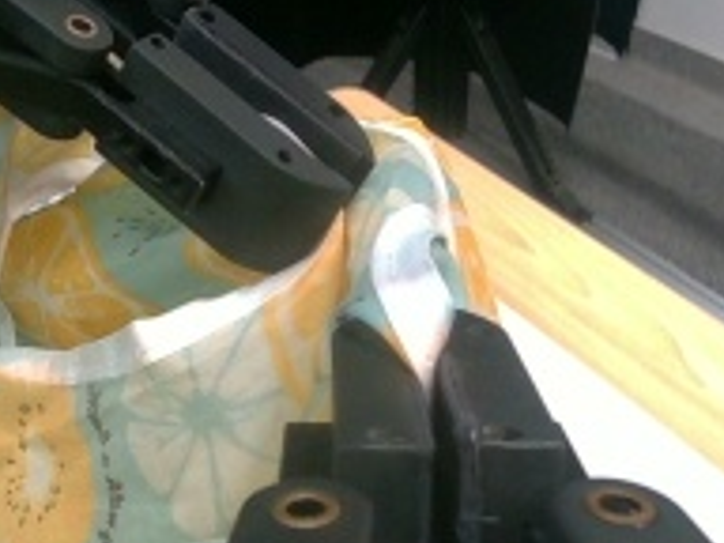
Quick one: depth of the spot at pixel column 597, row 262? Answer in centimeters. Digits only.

51.5

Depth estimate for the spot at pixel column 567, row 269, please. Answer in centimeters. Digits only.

51.2

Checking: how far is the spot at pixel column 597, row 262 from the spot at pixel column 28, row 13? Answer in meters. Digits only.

0.441

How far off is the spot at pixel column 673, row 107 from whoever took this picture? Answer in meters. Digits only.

1.741

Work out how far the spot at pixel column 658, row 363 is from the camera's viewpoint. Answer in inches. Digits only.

17.8

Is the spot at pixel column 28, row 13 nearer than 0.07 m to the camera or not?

No

